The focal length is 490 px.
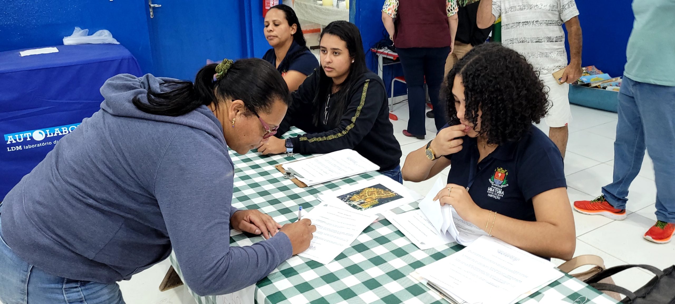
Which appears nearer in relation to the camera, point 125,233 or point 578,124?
point 125,233

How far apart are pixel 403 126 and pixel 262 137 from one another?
3656mm

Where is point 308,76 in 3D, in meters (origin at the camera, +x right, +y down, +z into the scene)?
(-0.18, -0.46, 2.99)

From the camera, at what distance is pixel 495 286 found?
120 centimetres

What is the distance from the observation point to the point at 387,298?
3.85 ft

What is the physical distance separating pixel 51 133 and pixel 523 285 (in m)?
3.23

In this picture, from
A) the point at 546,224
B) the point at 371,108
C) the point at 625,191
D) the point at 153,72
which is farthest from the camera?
the point at 153,72

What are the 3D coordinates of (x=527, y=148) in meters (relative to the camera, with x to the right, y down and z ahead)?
(0.58, -0.01, 1.50)

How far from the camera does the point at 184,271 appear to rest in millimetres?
1114

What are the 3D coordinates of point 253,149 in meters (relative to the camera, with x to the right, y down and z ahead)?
(-0.37, -0.01, 2.17)

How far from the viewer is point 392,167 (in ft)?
8.10

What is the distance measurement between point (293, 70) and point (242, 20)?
2.73 metres

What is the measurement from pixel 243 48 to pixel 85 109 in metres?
2.44

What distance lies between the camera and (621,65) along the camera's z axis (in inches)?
222

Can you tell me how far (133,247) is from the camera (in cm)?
124

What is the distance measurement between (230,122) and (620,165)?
104 inches

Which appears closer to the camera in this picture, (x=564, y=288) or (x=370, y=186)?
(x=564, y=288)

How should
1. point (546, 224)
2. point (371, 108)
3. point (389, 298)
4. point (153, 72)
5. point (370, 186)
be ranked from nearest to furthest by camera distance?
1. point (389, 298)
2. point (546, 224)
3. point (370, 186)
4. point (371, 108)
5. point (153, 72)

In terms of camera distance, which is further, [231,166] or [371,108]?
[371,108]

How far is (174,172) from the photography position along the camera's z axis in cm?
108

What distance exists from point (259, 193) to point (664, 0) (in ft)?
7.18

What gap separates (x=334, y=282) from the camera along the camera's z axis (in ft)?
4.07

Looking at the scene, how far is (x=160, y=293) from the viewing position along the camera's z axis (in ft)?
7.93
